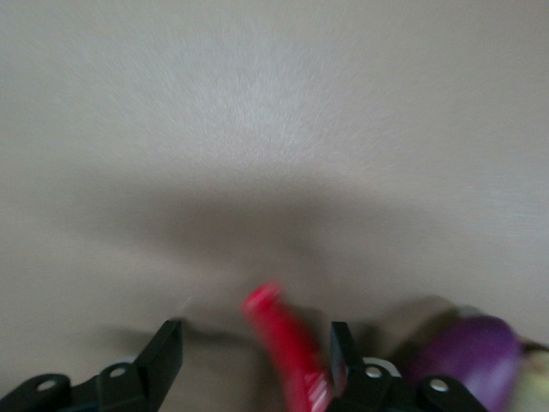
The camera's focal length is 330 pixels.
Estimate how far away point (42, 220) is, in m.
0.138
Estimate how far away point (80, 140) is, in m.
0.135
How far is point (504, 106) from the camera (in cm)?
14.2
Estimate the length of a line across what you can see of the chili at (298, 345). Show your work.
True size ≈ 2.1 cm
Edge pixels: (271, 358), (313, 339)
Apparent size = √((313 − 271)² + (358 − 339)²) = 46 px
